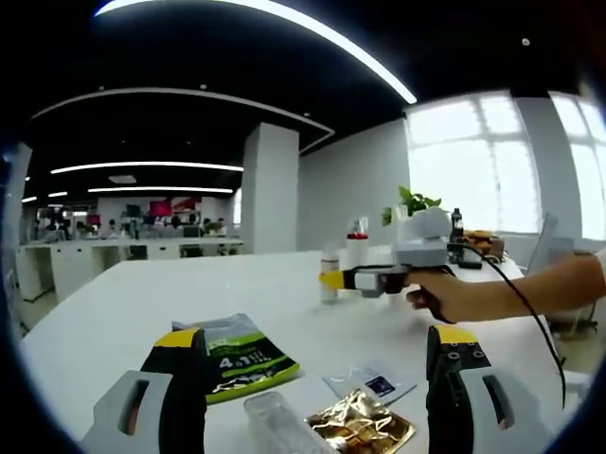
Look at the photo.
Which has the lower depth value, the spot at (260, 140) or the spot at (365, 305)?
spot at (365, 305)
Estimate how far from the lens the spot at (347, 203) is. Measure in millimetres. Roughly is fine. Digits only.
3005
Please tell me the depth of the spot at (221, 396) as seen from the camera. Measure in millimetres. Roughly is fine. Digits only.
113
How far do you reckon the spot at (365, 305) is from the spot at (215, 216) in millimetres? Roughly is fine. Digits only.
4752
ok so the spot at (306, 354) and the spot at (215, 216), which one is further away from the camera in this shot
spot at (215, 216)
Depth to the spot at (145, 263), please. Measure in millimetres. Roughly is fine. Digits only.
563
The spot at (347, 203) and the spot at (306, 354): distance in millimetres? Roughly is fine. Digits only.
2936
